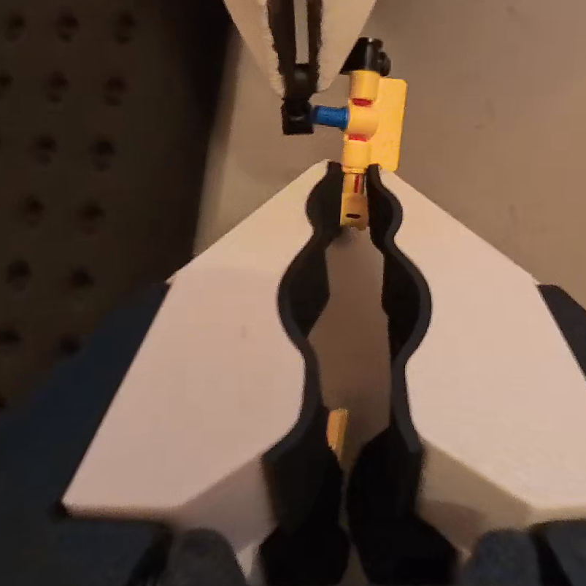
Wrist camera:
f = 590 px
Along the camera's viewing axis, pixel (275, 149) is 7.6 in out.
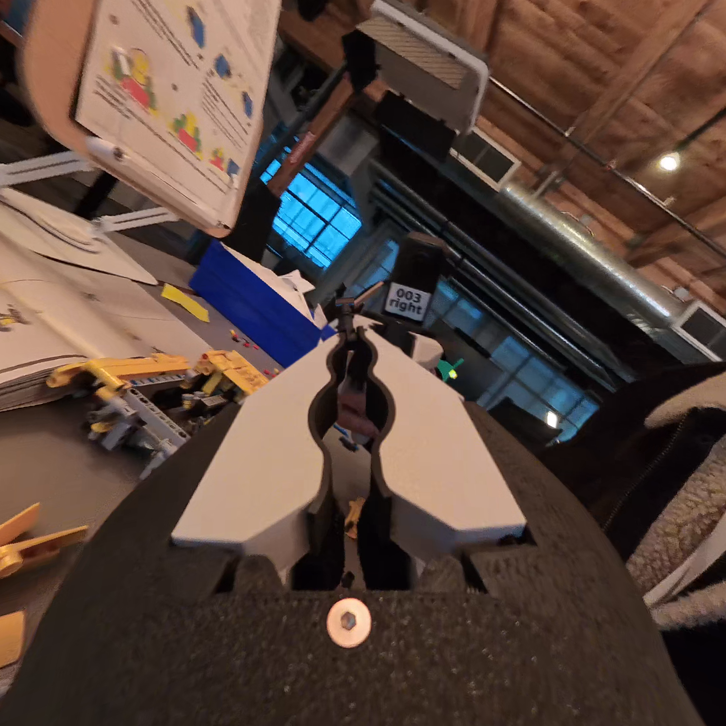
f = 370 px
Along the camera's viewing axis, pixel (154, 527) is 2.5 in out.
